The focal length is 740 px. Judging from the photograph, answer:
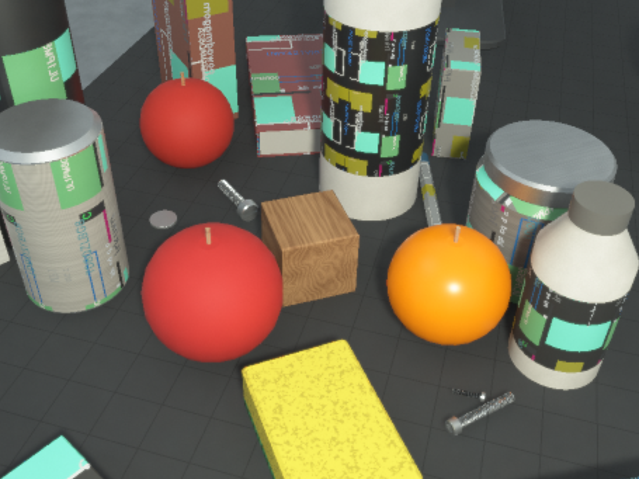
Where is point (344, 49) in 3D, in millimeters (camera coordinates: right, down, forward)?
(16, -121, 467)

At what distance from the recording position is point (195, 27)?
580 mm

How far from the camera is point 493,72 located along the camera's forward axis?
2.395ft

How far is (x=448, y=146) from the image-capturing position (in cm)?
60.5

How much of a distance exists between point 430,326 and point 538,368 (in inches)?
2.67

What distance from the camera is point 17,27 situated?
0.41 meters

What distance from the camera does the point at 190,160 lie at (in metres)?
0.56

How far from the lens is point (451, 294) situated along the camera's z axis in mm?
413

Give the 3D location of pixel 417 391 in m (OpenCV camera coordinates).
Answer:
(0.057, 0.087, 0.430)

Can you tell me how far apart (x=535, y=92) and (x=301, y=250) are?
363 millimetres

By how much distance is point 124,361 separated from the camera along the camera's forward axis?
1.448 feet

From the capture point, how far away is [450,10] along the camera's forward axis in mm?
819

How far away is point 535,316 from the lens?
0.41 m

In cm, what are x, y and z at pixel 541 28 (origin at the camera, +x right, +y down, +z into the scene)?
(24.6, -23.3, 81.1)
